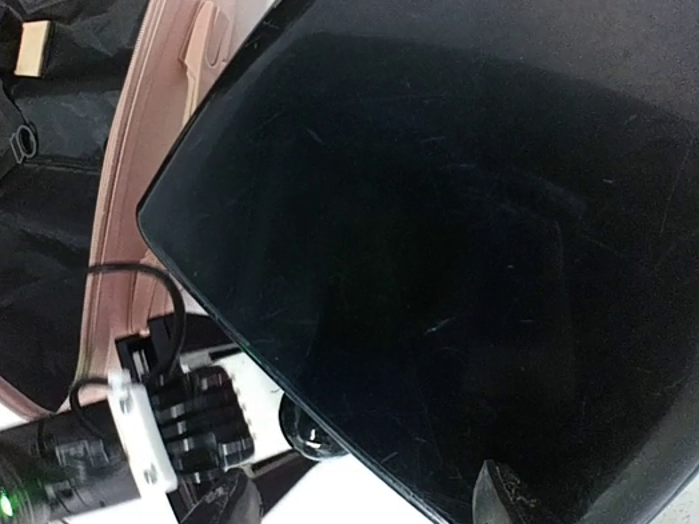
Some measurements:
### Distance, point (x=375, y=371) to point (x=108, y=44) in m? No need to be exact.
0.42

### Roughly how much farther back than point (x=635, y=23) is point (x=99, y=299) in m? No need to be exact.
0.15

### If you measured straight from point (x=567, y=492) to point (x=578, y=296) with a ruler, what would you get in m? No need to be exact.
0.05

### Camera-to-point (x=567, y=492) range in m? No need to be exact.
0.09

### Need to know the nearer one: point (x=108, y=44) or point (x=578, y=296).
point (x=578, y=296)

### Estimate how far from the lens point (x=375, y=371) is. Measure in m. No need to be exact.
0.10

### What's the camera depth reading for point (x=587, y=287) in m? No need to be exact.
0.09

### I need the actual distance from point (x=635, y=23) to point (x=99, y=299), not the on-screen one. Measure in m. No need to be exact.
0.26

